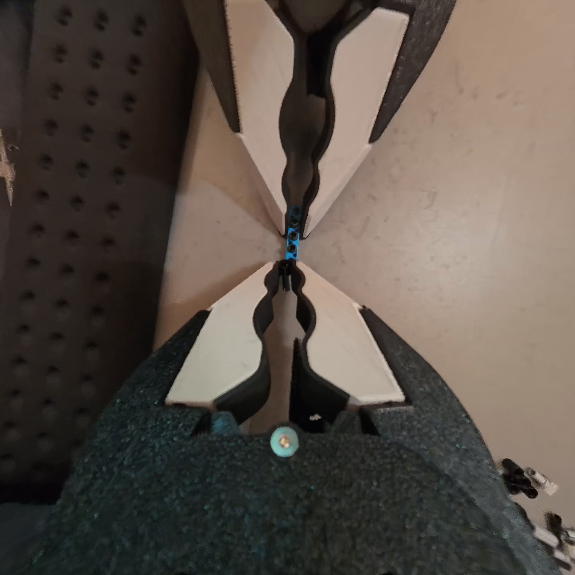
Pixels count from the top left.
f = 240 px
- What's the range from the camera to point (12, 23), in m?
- 0.189 meters
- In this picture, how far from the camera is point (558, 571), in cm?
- 4.0 centimeters
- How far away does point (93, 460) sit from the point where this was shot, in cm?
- 5.2 centimeters
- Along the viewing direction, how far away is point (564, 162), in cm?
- 15.4 centimeters
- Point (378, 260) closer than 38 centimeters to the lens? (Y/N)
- Y
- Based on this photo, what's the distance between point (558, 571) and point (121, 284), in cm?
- 19.2 centimeters
